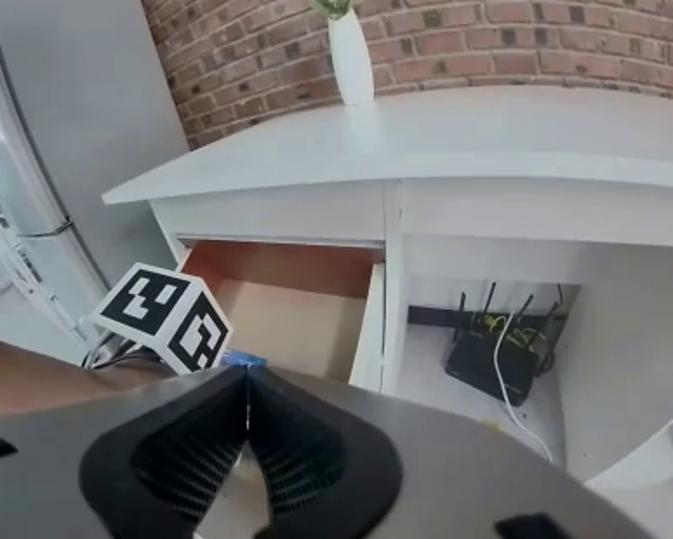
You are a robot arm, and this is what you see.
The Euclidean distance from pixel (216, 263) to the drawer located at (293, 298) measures 137mm.
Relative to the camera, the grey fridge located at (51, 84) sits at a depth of 261mm.
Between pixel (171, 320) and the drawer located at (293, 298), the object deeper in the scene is the drawer located at (293, 298).
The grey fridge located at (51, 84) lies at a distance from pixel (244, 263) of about 595mm.
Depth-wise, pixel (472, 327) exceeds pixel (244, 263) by 498mm.
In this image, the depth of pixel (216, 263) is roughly 393mm.
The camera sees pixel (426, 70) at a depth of 533mm.
